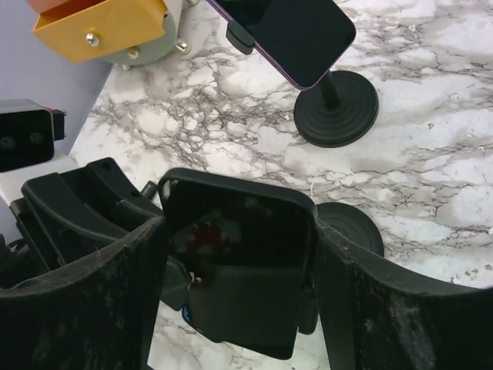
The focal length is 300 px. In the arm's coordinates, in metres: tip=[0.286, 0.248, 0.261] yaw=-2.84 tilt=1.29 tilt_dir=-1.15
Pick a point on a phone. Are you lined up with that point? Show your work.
Phone: at (302, 36)
Going straight down, the gripper lands at: (237, 226)
Offset right in the picture ≈ 0.033 m
Offset up in the picture ≈ 0.161 m
Picture right, in the arm's axes = (cos(yaw), sin(yaw)) = (cos(-2.84), sin(-2.84)) = (-0.955, -0.297)
Picture up, in the arm's axes = (-sin(yaw), cos(yaw)) = (0.297, -0.955)
Move = offset right × picture right + offset up × picture up = 0.033 × (-0.955, -0.297) + 0.161 × (0.297, -0.955) = (0.016, -0.164) m
Target = tip + move = (0.286, 0.248) + (0.016, -0.164) = (0.302, 0.084) m
Length of the move = √(0.016² + (-0.164)²) = 0.165 m
Lined up (within 0.02 m)? 0.165 ≥ 0.02, so no
